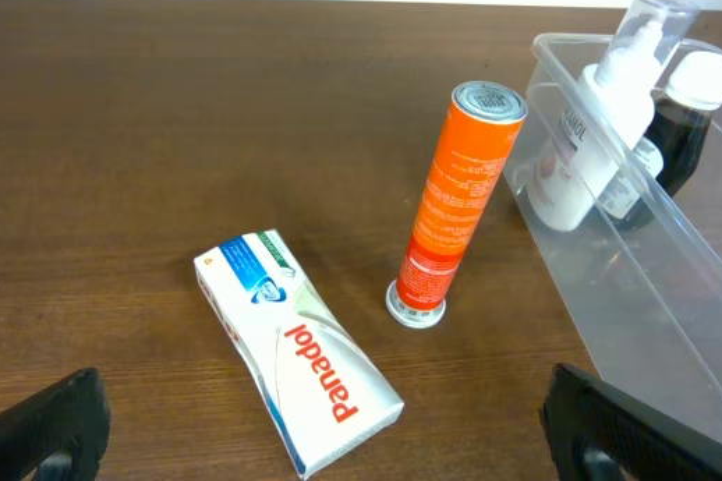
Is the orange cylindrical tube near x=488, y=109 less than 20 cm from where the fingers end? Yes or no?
yes
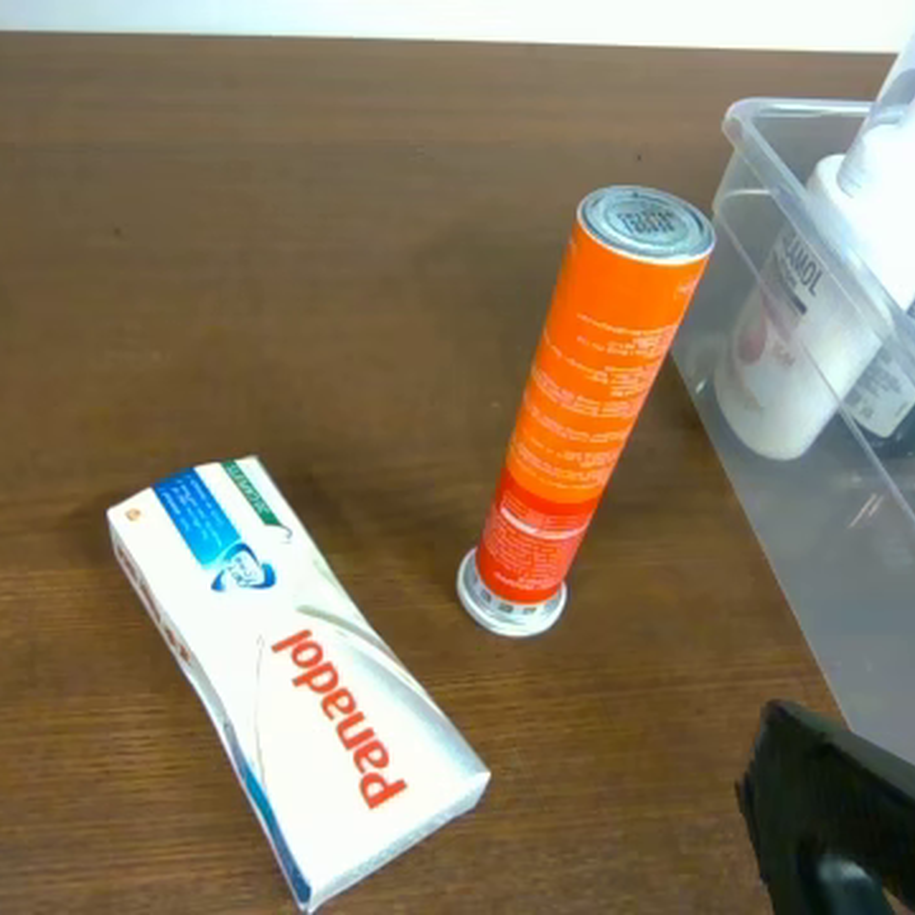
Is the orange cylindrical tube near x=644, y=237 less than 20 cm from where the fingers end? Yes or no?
yes
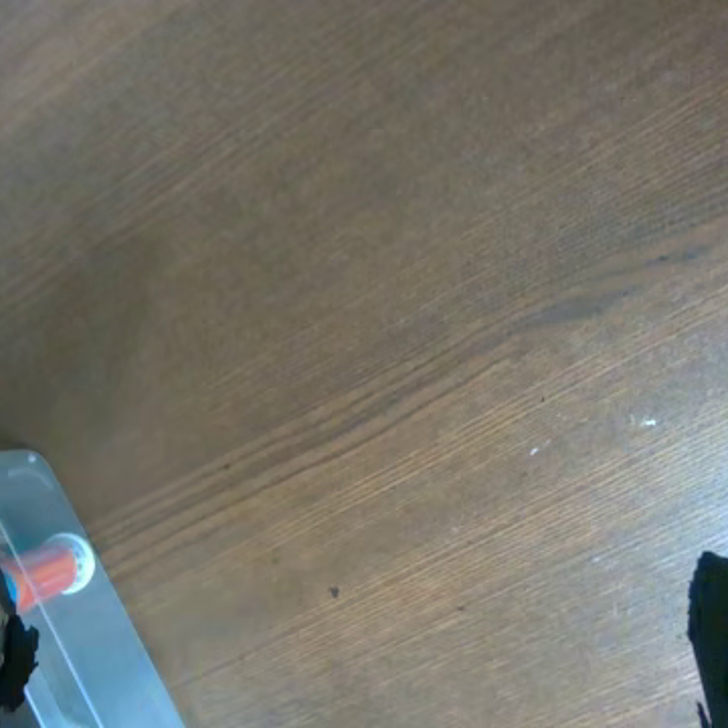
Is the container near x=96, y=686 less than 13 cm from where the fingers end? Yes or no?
no
